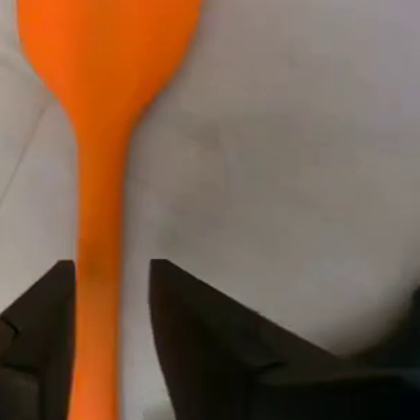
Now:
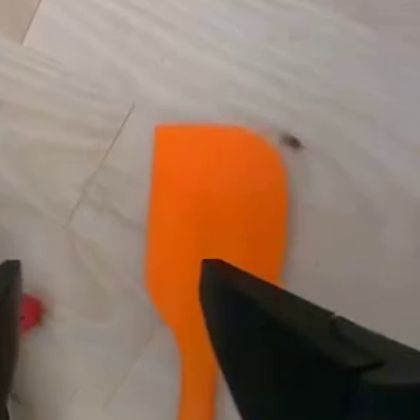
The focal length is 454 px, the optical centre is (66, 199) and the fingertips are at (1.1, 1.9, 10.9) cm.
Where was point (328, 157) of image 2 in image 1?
out of view
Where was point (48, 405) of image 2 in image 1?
out of view
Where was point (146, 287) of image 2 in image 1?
[24, 53]
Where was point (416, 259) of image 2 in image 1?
out of view
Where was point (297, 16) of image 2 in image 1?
out of view
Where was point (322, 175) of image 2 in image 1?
out of view
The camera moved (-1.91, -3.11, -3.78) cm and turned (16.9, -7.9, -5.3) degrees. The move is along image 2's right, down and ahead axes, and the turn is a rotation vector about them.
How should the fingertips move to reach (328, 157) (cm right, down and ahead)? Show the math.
In image 1: out of view, so can't triangulate
Depth: about 12.3 cm
Right of the camera = (x - centre x) * depth / focal length = (328 - 66) * 12.3 / 454 = 7.1 cm
Down from the camera = (y - centre y) * depth / focal length = (157 - 199) * 12.3 / 454 = -1.1 cm
Offset = (right, down, depth) - fingertips = (7.1, -1.1, 12.3) - (1.1, 1.9, 10.9) = (6.0, -3.0, 1.4) cm
Between the fingers? no
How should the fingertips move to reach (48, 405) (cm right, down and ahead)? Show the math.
In image 1: out of view, so can't triangulate
Depth: about 16.7 cm
Right of the camera = (x - centre x) * depth / focal length = (48 - 66) * 16.7 / 454 = -0.7 cm
Down from the camera = (y - centre y) * depth / focal length = (405 - 199) * 16.7 / 454 = 7.6 cm
Offset = (right, down, depth) - fingertips = (-0.7, 7.6, 16.7) - (1.1, 1.9, 10.9) = (-1.8, 5.7, 5.8) cm
Between the fingers? no
